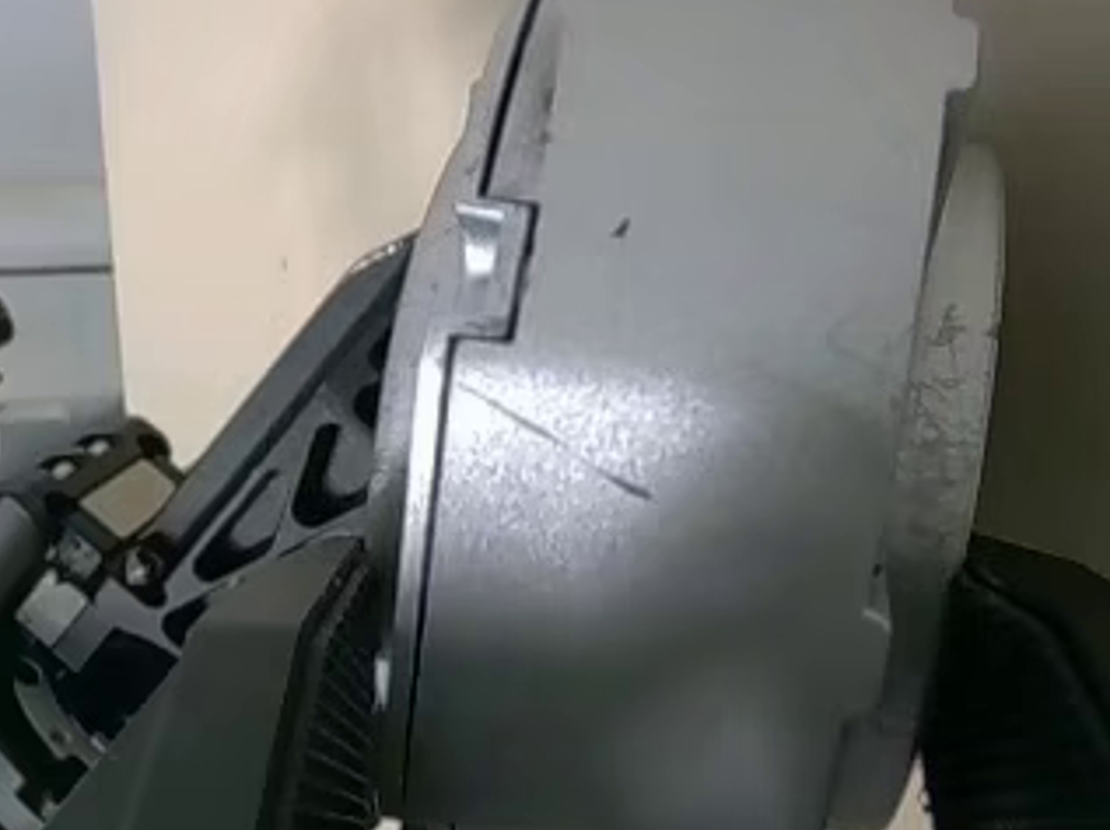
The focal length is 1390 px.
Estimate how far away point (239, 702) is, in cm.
7.6
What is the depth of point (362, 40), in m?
0.31
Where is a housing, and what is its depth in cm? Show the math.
Position in the image: (684, 457)
Edge pixels: (382, 404), (970, 502)
Size in the image = sqrt((970 - 382)**2 + (502 - 404)**2) = 596 px
Actual size ~ 3.7 cm
Depth = focal length * actual size / size in the image = 1390 * 3.7 / 596 = 8.6 cm
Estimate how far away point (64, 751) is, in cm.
15.8
